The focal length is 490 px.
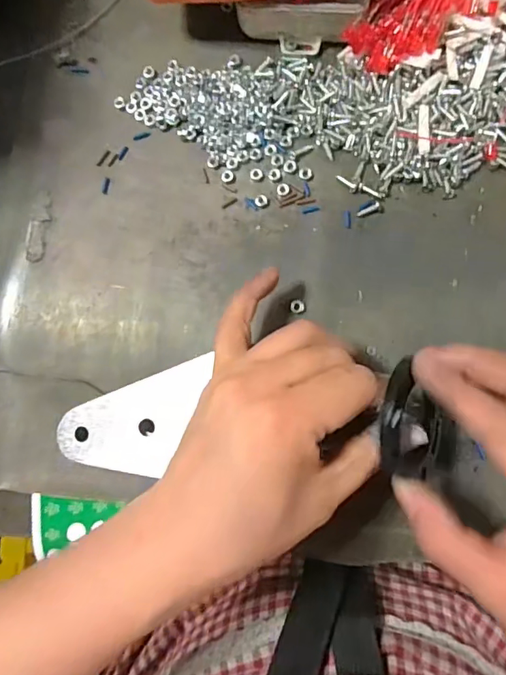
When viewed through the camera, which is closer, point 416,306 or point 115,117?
point 416,306

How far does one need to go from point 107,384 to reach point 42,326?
0.160 ft

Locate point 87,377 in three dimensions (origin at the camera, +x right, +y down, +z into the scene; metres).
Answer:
(-0.091, 0.021, 0.278)

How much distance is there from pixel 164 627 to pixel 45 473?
157 millimetres

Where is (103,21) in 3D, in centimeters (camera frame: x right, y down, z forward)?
(-9.4, -20.0, 30.3)

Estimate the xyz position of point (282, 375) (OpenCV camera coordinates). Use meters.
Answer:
(0.012, 0.015, 0.198)

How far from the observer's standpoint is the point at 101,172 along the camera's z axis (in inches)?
11.47

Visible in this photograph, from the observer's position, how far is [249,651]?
0.291m

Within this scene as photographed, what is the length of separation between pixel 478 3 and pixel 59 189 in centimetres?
26.6

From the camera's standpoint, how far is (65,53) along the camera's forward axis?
30.0cm

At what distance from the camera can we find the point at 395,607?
0.990ft

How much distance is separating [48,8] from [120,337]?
21.7 centimetres

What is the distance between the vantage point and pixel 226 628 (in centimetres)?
30.9

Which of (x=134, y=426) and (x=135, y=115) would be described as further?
(x=135, y=115)

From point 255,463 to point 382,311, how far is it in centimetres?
12.4

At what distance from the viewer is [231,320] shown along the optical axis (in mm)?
235

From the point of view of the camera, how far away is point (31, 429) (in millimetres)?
279

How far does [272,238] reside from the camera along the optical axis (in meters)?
0.275

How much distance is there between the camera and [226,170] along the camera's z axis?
0.282 metres

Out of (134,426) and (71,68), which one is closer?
(134,426)

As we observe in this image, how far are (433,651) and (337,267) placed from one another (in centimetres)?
21.5
